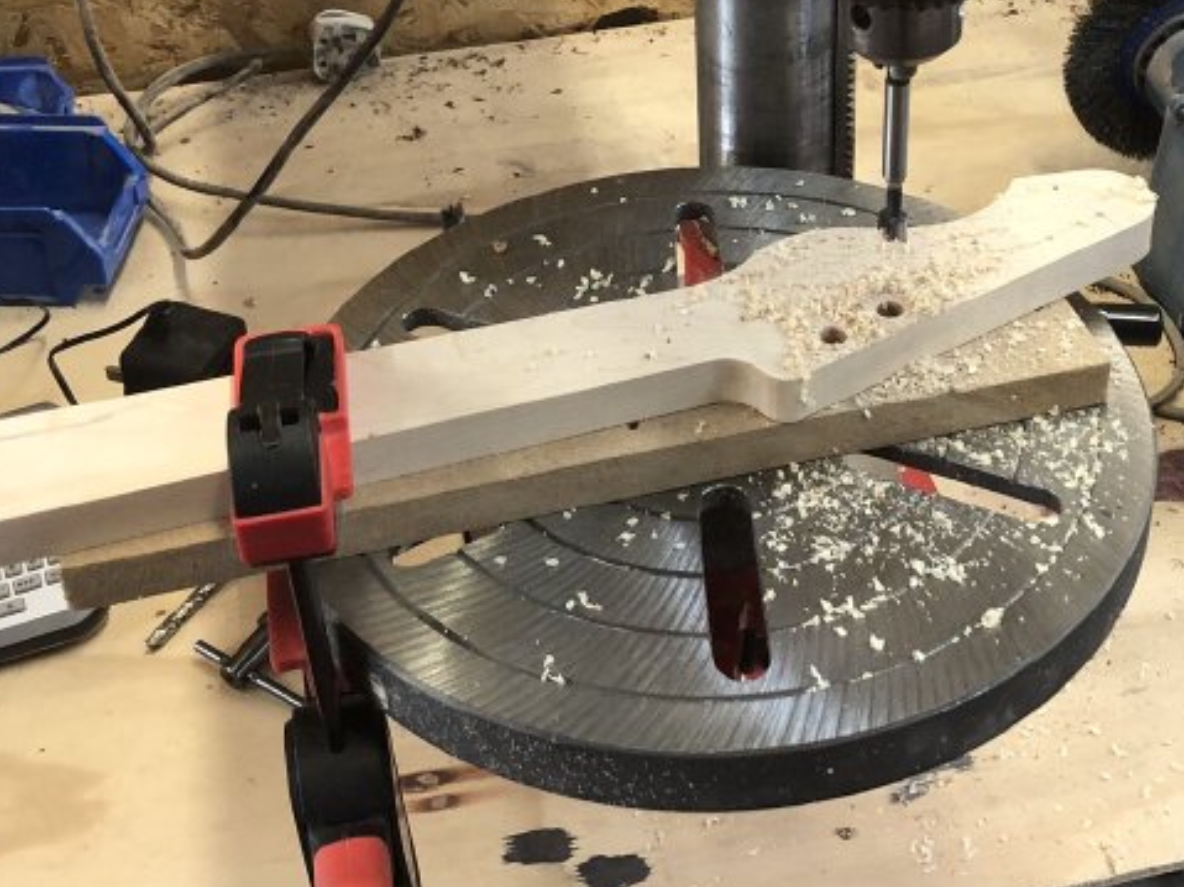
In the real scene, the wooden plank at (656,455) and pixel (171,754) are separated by 9.8 inches, point to point.
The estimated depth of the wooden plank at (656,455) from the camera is 35.1 inches.
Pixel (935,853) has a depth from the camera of 36.0 inches.
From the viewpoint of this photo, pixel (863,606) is 36.0 inches away.
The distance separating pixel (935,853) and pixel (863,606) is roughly 4.0 inches.
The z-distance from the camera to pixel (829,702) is 34.9 inches.
